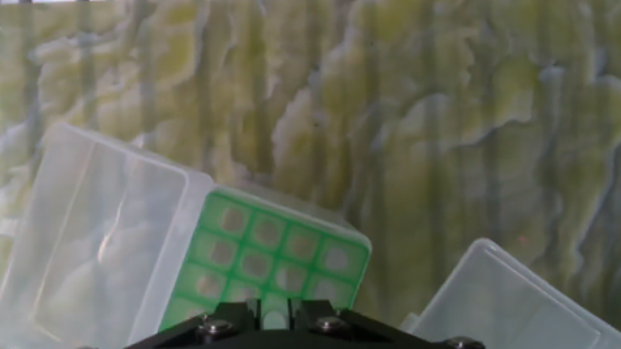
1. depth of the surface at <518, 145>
41.7 cm
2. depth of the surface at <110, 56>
39.9 cm
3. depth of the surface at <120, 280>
40.9 cm
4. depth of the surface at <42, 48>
39.7 cm
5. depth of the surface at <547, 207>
42.1 cm
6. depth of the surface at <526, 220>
42.1 cm
